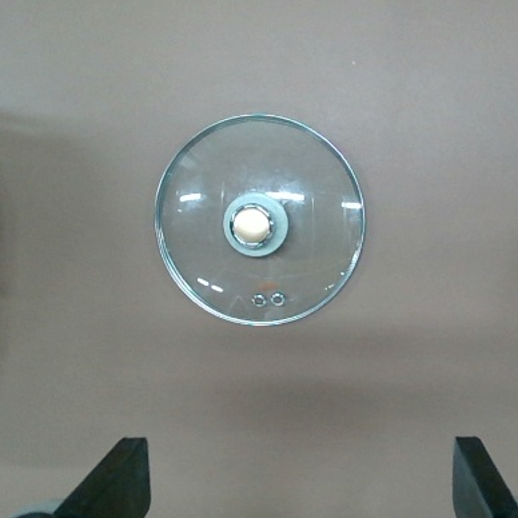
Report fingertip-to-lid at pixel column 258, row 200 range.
approx 41.9 cm
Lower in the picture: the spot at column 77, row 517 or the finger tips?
the spot at column 77, row 517
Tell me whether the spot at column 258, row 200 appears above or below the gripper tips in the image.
above
